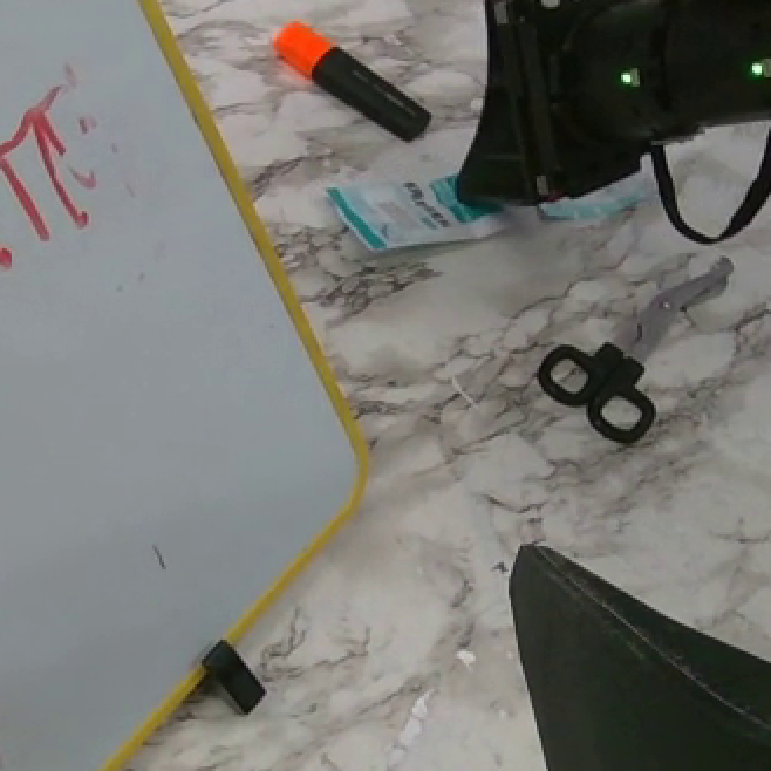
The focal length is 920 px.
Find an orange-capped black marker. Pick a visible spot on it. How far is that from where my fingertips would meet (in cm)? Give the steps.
Where the fingertips would meet: at (240, 568), depth ≈ 14.9 cm
Orange-capped black marker: at (303, 48), depth ≈ 55.0 cm
Ahead = object depth − fingertip depth = 55.0 − 14.9 = 40.1 cm
Right of the fingertips ≈ 2.0 cm
Down from the fingertips ≈ -26.2 cm
Straight-line distance = √(ahead² + right² + down²) = √(40.1² + 2.0² + (-26.2)²) = 47.9 cm
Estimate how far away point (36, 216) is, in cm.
28.1
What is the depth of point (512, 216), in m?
0.52
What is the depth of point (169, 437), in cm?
33.0
